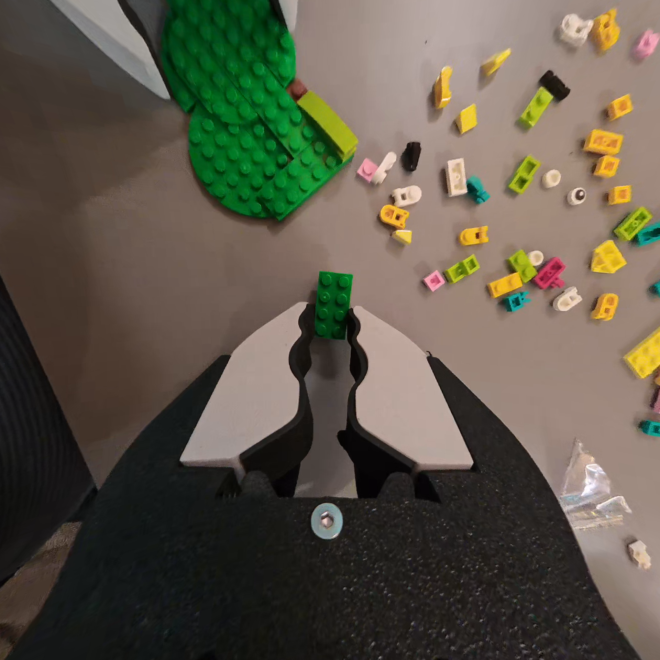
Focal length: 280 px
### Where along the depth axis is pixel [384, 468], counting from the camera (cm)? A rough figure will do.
7 cm

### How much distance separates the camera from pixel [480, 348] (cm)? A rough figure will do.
15 cm

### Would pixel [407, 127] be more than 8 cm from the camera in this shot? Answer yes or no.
yes

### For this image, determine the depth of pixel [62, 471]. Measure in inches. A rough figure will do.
7 in

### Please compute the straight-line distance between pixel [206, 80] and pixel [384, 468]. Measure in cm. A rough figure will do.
17 cm

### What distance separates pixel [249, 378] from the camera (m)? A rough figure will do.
0.08 m

